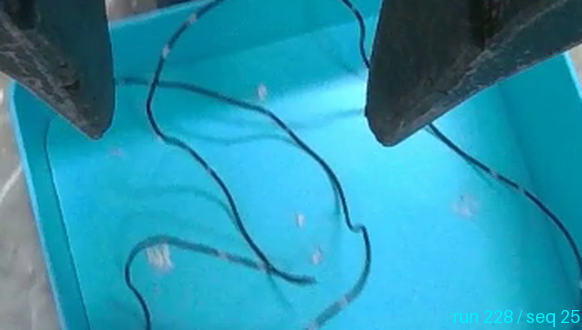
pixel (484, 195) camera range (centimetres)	29
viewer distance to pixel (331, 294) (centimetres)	28
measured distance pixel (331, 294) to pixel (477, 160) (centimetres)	8
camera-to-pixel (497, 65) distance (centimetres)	10
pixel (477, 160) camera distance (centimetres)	30
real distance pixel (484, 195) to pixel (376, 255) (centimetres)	5
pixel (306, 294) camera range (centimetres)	28
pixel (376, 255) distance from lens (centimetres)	29
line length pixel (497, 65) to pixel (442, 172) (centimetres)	20
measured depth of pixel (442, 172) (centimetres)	30
